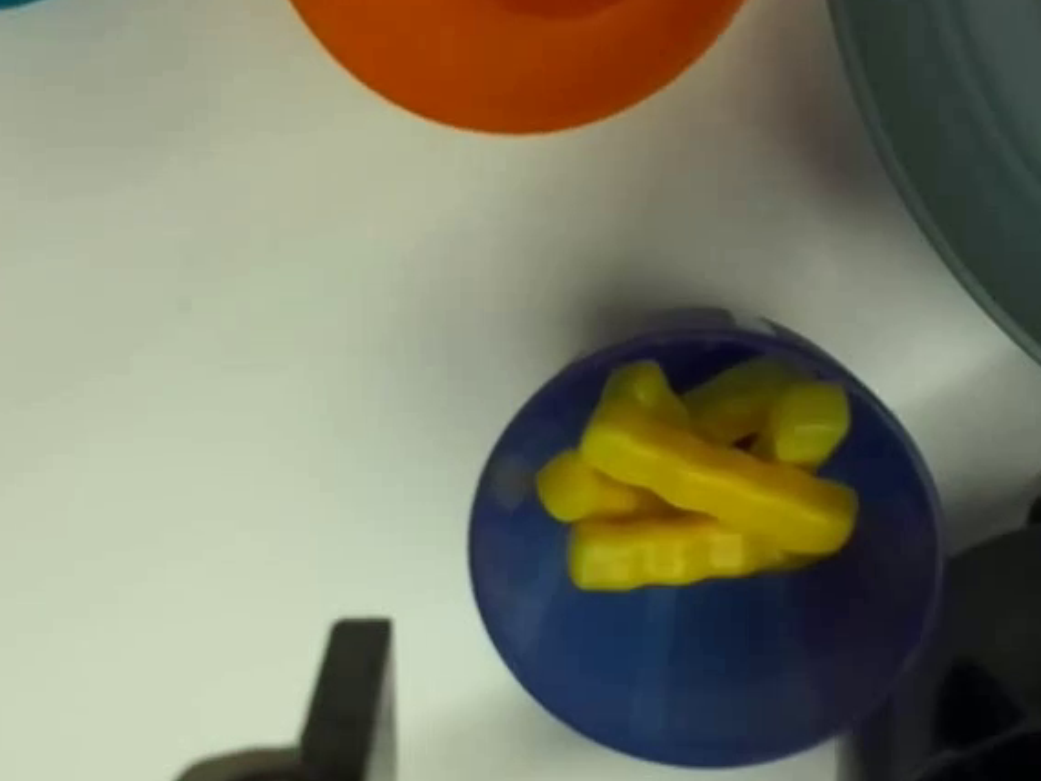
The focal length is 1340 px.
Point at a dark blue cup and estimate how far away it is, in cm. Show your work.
Position in the image: (694, 670)
Edges: (547, 711), (868, 389)
Size in the image = sqrt((868 - 547)^2 + (711 - 389)^2) = 455 px
Real size ≈ 8.3 cm
Depth = focal length * real size / size in the image = 1340 * 8.3 / 455 = 24.4 cm
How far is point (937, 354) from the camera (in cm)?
28.3
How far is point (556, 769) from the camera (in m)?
0.333
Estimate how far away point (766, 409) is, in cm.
23.5
